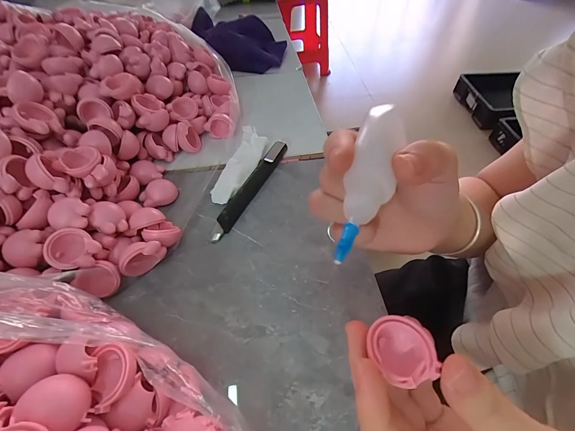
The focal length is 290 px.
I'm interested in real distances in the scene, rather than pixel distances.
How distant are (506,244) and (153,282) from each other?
11.41 inches

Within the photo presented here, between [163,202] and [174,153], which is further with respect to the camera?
[174,153]

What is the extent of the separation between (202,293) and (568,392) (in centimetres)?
28.0

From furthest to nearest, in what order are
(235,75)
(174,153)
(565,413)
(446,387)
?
(235,75), (174,153), (565,413), (446,387)

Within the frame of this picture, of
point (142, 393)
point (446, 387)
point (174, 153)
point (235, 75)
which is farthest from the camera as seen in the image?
point (235, 75)

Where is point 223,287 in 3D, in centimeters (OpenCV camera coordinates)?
(-5.1, 5.8, 22.8)

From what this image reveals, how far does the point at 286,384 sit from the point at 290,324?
1.50 inches

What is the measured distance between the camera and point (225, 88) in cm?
34.7

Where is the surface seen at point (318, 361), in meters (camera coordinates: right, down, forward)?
(0.021, 0.100, 0.195)

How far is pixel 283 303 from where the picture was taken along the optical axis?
0.719 ft

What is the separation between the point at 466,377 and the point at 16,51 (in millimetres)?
430

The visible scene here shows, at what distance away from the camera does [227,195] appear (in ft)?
0.91

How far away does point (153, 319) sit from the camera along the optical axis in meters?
0.21

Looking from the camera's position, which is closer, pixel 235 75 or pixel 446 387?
pixel 446 387

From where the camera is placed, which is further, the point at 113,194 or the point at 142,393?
the point at 113,194

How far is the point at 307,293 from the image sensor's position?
0.733 feet

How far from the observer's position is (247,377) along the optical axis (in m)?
0.19

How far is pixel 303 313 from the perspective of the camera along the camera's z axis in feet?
0.70

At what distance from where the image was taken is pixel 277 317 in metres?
0.21

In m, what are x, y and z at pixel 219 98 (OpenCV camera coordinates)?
(-0.084, -0.143, 0.352)

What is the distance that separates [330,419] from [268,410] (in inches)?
1.52

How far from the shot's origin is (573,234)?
19.6 centimetres

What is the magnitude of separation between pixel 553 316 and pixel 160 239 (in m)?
0.28
